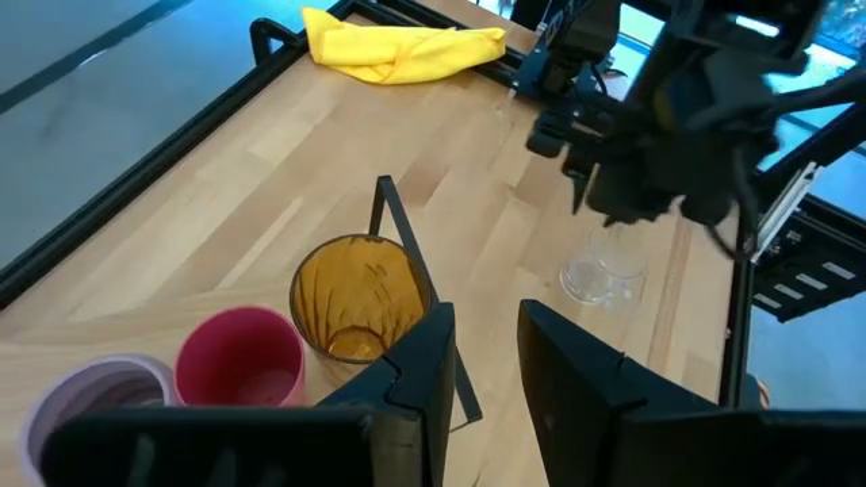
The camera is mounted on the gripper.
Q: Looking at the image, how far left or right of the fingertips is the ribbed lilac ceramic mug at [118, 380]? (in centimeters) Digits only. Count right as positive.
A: -23.0
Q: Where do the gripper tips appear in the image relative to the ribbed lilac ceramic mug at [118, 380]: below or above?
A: above
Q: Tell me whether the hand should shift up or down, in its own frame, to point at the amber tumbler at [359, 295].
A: down
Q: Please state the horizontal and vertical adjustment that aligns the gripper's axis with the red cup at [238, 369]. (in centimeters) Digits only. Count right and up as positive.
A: [-16.4, -14.8]
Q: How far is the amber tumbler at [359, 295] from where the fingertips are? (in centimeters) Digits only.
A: 27.2
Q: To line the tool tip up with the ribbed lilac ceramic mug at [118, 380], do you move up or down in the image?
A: down
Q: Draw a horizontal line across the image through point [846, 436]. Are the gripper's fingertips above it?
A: yes
